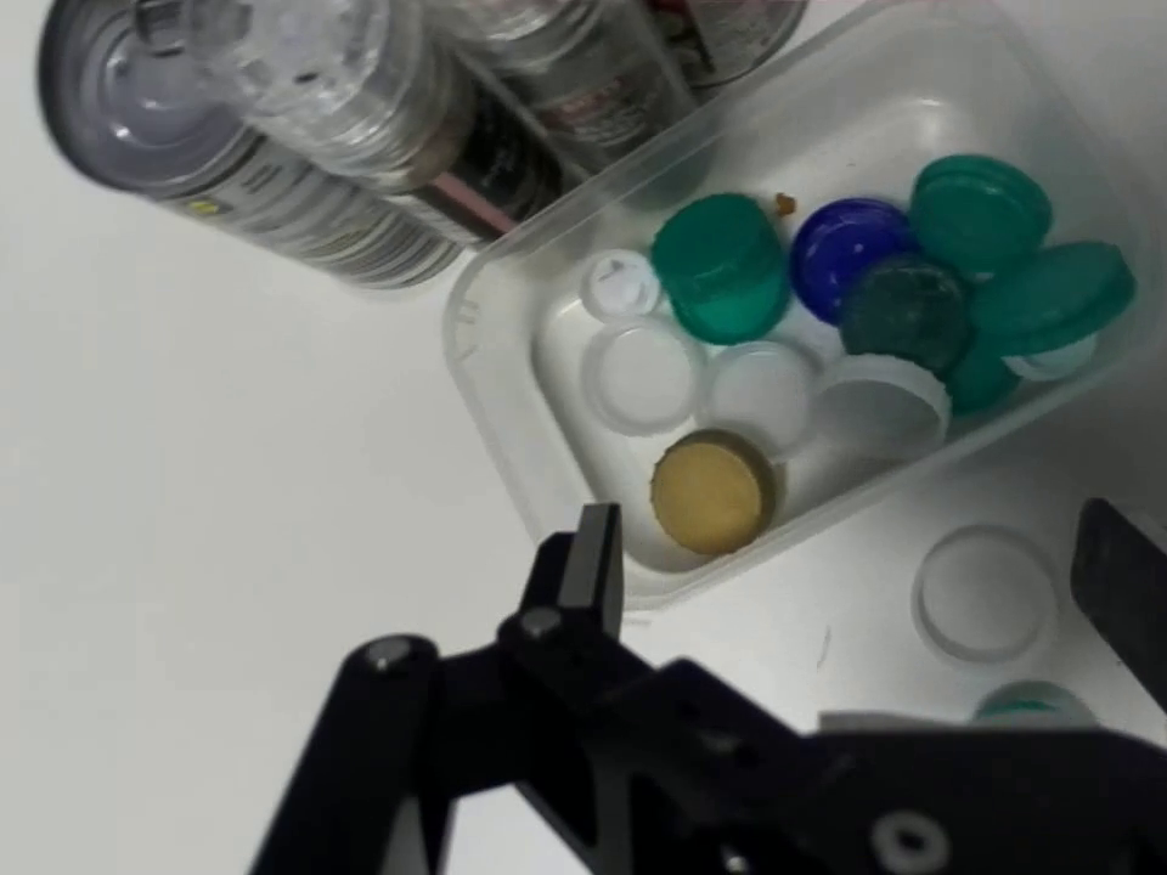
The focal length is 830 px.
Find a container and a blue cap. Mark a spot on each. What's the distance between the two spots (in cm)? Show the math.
Container: pixel (968, 99), depth ≈ 26.3 cm
Blue cap: pixel (853, 232), depth ≈ 25.4 cm
Gap across the image ≈ 5.9 cm
Depth gap = 26.3 - 25.4 = 0.9 cm
Distance = √(gap across the image² + depth gap²) = √(5.9² + 0.9²) = 6.0 cm
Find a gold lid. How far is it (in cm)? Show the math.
Position in the image: (714, 481)
Opposite edges: (652, 492), (776, 492)
Size in pixels = 776 - 652 = 124 px
Real size ≈ 3.8 cm
Distance = focal length × real size / size in pixels = 830 × 3.8 / 124 = 25.4 cm
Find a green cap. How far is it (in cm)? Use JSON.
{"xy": [1059, 295], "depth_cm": 21.6}
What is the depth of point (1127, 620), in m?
0.140
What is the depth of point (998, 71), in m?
0.262
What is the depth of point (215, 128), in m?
0.205
